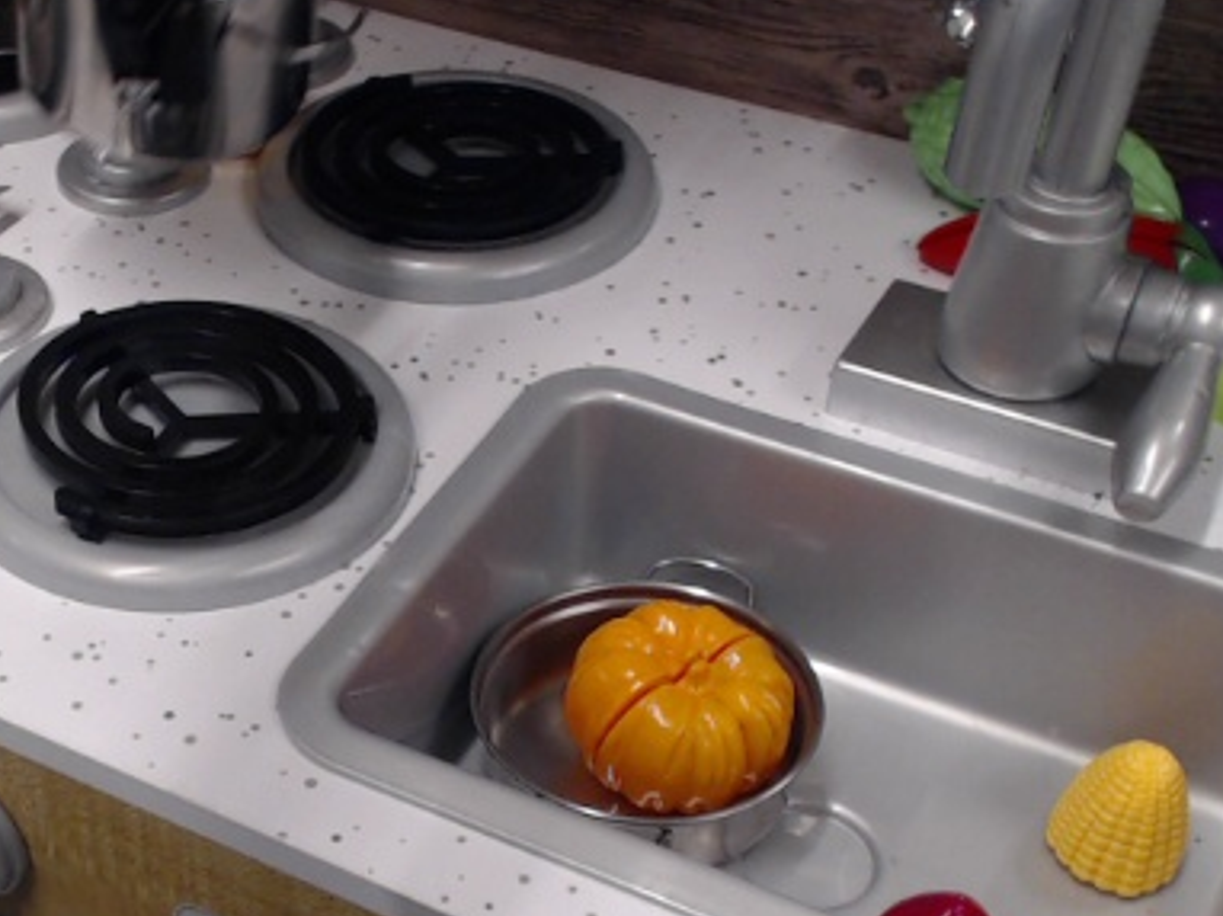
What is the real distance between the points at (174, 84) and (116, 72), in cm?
4.1
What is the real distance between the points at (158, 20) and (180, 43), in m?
0.020
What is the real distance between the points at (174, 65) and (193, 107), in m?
0.017
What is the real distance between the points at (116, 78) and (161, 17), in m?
0.023
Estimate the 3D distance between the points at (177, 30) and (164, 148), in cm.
4.7
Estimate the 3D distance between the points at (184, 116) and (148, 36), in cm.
4.5
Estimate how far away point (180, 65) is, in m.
0.503
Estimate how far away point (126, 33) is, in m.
0.476
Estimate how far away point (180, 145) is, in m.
0.539
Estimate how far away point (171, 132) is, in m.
0.535
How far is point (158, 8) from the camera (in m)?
0.480
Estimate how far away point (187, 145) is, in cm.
53.2
